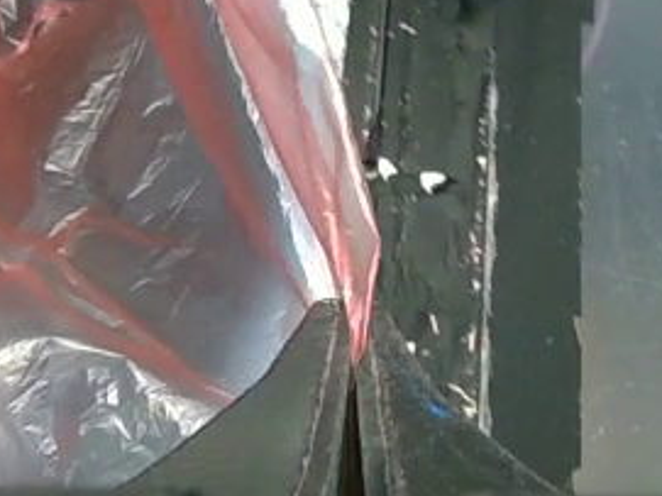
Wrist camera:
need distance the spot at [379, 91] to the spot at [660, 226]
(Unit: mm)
approx. 179mm

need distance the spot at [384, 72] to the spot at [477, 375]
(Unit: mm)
approx. 173mm

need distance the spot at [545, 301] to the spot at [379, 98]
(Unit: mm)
approx. 143mm

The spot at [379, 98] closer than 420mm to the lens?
no

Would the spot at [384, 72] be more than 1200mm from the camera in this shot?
no

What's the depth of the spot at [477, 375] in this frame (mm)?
approx. 501mm

